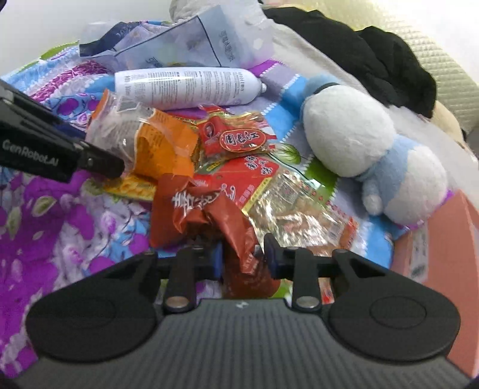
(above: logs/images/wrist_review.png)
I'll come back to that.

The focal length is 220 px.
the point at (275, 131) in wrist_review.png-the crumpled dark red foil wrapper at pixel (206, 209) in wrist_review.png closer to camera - the crumpled dark red foil wrapper at pixel (206, 209) in wrist_review.png
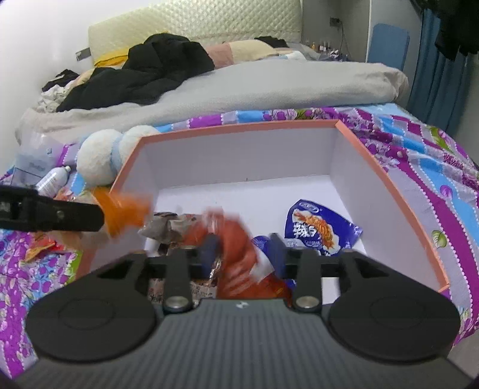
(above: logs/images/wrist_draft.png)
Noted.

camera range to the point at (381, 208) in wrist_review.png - 23.7 centimeters
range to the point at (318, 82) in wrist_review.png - 29.4 centimeters
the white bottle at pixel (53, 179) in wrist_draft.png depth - 39.8 centimeters
